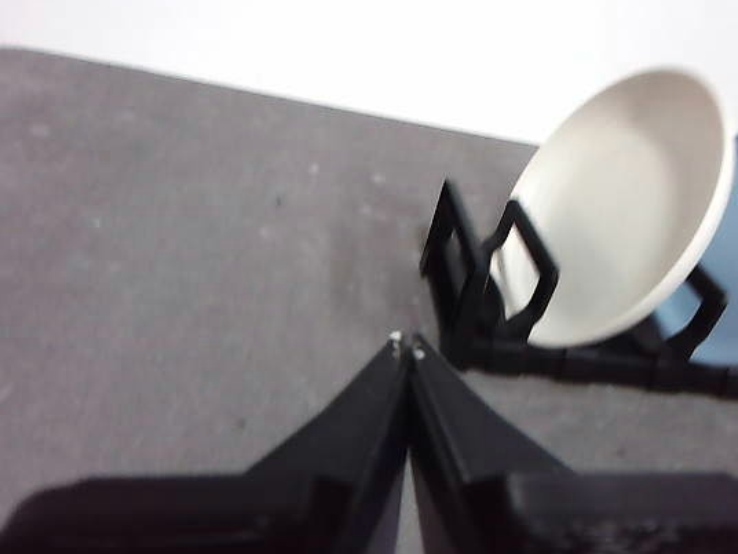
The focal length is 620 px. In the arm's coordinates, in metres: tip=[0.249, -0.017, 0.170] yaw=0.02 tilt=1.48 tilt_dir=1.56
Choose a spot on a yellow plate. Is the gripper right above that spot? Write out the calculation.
Yellow plate: pixel (624, 208)
Spot straight below the gripper: below the picture
Error right in the picture ≈ 0.166 m
Error up in the picture ≈ 0.281 m
Picture right, in the arm's axes = (cos(yaw), sin(yaw)) = (cos(0.02), sin(0.02)) = (1.000, 0.020)
Picture up, in the arm's axes = (-sin(yaw), cos(yaw)) = (-0.020, 1.000)
Move = error right · picture right + error up · picture up = 0.166 · (1.000, 0.020) + 0.281 · (-0.020, 1.000) = (0.160, 0.284) m
New position = tip + move = (0.249, -0.017) + (0.160, 0.284) = (0.409, 0.267) m
Length of the move = √(0.160² + 0.284²) = 0.326 m
Lined up (within 0.02 m)? 0.326 ≥ 0.02, so no
